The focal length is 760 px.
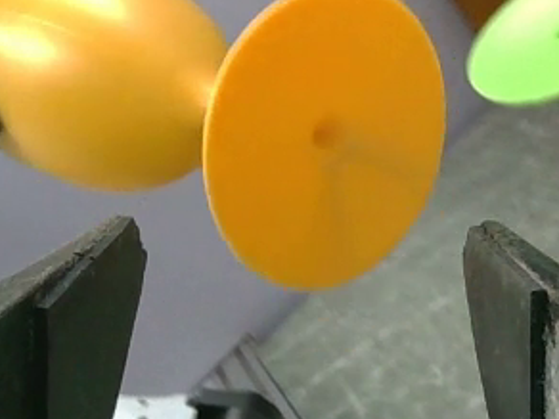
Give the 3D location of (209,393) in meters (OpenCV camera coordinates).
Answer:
(-0.053, 0.141, 0.600)

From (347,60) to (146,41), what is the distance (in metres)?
0.09

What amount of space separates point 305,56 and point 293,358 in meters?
0.70

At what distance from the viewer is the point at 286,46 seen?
0.16 m

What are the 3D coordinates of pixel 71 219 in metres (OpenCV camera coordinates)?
(-0.218, 0.009, 0.816)

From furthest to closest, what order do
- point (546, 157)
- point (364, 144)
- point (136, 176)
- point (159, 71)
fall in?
point (546, 157)
point (136, 176)
point (159, 71)
point (364, 144)

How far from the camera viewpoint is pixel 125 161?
24.5cm

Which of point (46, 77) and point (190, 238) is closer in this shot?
point (46, 77)

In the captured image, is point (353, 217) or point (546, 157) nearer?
point (353, 217)

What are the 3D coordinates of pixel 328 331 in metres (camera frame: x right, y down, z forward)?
(0.054, 0.131, 0.829)

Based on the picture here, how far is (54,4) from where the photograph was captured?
0.813 ft

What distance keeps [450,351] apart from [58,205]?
1.398 ft

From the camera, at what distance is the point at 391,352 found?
2.420ft

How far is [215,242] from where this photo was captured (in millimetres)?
872

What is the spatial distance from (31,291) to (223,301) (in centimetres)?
79.7

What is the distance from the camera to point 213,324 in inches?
35.57

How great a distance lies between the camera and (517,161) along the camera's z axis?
0.81 m

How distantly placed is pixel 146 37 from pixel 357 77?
3.42 inches

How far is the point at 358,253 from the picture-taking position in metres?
0.19

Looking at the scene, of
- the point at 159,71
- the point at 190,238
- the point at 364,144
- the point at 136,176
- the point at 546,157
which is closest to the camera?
the point at 364,144

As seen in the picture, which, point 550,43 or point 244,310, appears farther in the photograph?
point 244,310

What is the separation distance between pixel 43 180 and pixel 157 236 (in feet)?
0.45

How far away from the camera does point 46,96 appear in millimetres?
244
